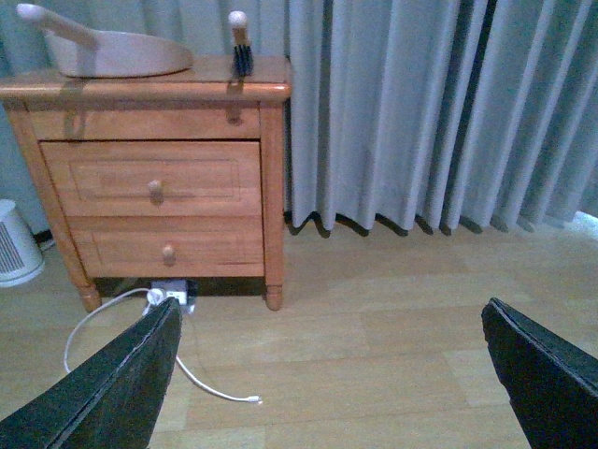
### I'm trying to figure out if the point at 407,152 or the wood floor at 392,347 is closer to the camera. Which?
The wood floor at 392,347

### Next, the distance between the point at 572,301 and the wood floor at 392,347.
Roughly 20.0 inches

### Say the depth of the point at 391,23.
Roughly 32.9 inches

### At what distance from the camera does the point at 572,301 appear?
Roughly 36.8 inches

